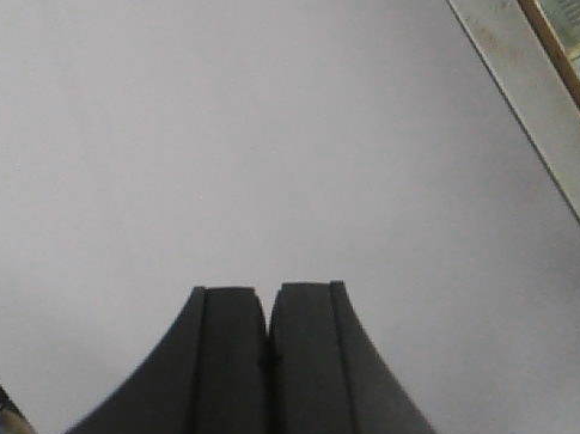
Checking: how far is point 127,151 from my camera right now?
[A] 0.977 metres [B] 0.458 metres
B
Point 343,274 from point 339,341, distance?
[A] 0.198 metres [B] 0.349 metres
B
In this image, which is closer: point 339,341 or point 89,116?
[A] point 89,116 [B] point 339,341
B
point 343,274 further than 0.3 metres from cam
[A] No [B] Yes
B
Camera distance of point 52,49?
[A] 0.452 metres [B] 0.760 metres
A
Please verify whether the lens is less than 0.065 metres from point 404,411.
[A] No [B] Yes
A
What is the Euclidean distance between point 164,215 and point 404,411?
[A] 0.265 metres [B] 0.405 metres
B
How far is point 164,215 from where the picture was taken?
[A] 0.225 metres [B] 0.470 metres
B
